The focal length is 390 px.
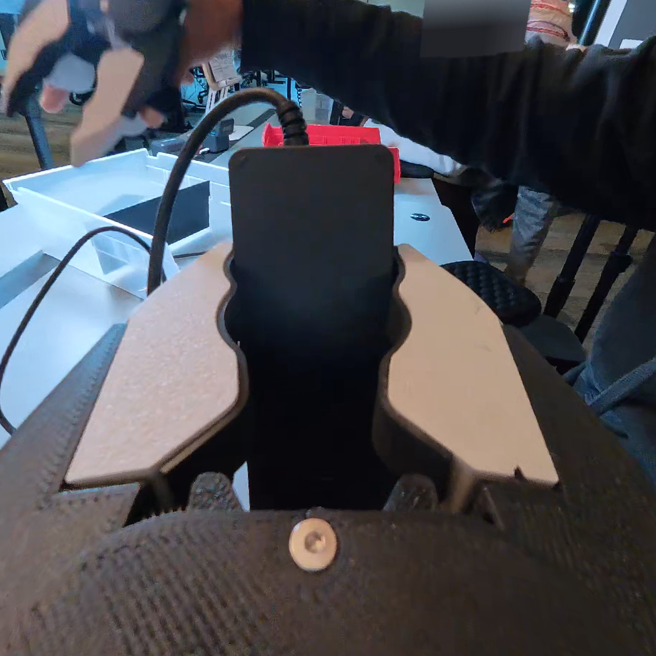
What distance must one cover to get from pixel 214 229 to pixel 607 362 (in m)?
0.523

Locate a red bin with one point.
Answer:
(334, 135)

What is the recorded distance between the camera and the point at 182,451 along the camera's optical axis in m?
0.067

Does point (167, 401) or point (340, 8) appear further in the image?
point (340, 8)

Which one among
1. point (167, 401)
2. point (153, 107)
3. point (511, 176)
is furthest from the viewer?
point (511, 176)

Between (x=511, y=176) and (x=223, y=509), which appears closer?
(x=223, y=509)

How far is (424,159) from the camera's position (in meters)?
0.977

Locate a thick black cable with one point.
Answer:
(191, 148)

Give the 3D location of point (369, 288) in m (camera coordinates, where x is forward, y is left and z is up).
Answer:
(0.114, -0.012, 0.012)

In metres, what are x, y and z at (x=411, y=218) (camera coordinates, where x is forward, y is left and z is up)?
(0.697, -0.150, 0.202)

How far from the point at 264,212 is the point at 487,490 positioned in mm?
81

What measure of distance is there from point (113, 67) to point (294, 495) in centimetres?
28.0

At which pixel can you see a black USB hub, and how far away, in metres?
(311, 222), 0.106 metres

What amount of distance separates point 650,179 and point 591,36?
479mm

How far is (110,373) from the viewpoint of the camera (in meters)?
0.079

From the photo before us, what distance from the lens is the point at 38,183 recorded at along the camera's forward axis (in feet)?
1.580

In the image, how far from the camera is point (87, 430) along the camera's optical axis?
0.227ft

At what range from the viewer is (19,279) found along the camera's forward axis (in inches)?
18.52

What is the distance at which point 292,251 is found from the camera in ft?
0.358

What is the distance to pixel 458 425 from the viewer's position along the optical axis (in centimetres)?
7.3
